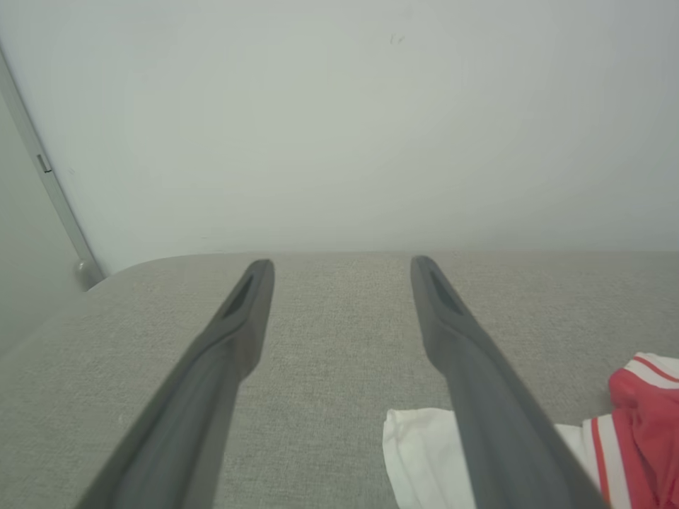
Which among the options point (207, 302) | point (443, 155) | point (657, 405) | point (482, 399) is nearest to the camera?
point (482, 399)

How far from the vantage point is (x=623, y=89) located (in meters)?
0.454

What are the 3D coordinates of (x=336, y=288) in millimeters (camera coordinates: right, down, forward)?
(-2, 36, 373)

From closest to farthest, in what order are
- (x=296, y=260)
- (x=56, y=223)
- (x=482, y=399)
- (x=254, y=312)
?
(x=482, y=399) < (x=254, y=312) < (x=296, y=260) < (x=56, y=223)

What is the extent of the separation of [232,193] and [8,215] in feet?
1.238

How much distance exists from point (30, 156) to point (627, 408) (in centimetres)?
89.5

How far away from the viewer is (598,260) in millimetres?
380

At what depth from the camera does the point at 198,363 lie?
0.072 meters

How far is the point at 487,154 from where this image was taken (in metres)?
0.529

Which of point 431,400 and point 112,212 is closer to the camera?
point 431,400

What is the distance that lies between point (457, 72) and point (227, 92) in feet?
1.168

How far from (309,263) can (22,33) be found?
621 mm

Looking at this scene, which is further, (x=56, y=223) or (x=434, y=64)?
(x=56, y=223)

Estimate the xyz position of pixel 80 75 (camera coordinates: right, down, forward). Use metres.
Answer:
(-0.431, -0.298, 0.572)

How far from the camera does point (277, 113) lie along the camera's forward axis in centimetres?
55.3

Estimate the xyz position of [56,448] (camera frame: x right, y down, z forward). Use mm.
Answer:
(-192, 132, 239)

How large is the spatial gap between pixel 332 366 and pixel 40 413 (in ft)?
0.740

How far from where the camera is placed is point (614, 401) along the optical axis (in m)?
0.205

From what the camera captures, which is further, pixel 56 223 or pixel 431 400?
pixel 56 223

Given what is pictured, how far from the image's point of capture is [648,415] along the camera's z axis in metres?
0.173

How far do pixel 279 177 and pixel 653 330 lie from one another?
53.5cm

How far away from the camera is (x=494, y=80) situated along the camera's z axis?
479 millimetres

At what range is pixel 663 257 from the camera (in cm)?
37.2
